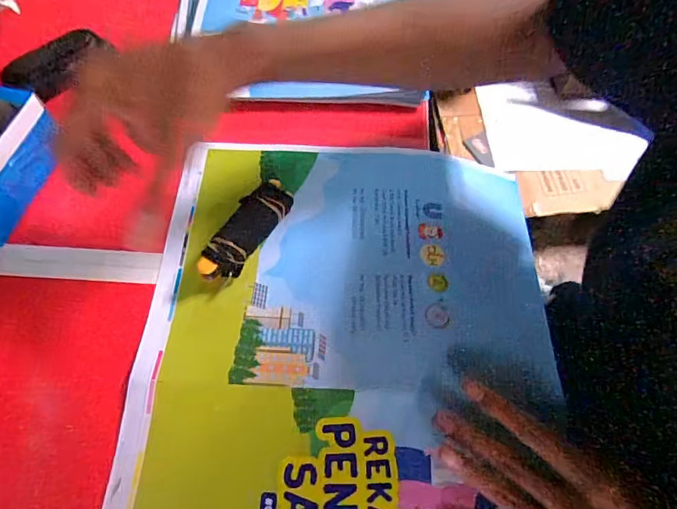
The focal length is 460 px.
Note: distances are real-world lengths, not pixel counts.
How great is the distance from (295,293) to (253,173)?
126mm

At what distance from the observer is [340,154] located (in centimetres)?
42.6

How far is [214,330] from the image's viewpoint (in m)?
0.346

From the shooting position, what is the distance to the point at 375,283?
0.368 metres

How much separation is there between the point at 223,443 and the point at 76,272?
18.5cm

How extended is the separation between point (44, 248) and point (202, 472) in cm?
22.6

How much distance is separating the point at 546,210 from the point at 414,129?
32.91 inches

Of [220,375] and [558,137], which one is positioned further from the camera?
[558,137]

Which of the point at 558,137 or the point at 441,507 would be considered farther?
the point at 558,137

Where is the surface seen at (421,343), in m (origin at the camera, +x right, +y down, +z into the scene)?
(0.062, 0.067, 0.343)

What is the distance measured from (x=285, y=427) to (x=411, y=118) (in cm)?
30.7

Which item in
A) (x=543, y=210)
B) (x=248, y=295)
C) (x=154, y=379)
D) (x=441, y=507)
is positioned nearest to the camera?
(x=441, y=507)

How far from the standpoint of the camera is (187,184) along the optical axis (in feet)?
1.281

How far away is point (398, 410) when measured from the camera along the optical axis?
319 mm

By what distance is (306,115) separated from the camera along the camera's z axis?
449 mm

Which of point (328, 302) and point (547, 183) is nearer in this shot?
point (328, 302)

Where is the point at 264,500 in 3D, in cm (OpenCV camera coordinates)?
(-4.8, 16.0, 29.8)

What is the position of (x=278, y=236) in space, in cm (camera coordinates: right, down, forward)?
(-5.1, -1.5, 38.7)

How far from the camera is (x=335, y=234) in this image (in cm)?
38.9

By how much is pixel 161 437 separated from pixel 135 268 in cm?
13.8

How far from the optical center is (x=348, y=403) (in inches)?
12.68

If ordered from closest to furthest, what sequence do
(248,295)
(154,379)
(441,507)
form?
(441,507), (154,379), (248,295)

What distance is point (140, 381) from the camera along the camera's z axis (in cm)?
32.9
